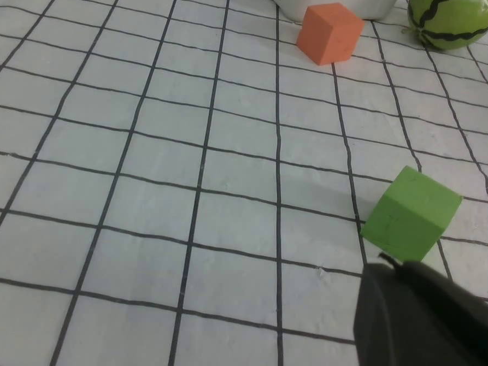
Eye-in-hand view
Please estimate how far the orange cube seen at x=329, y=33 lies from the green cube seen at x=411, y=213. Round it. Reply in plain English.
I get 7 inches.

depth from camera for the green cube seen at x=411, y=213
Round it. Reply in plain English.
Maybe 10 inches.

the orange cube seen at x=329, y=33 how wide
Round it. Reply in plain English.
2 inches, roughly.

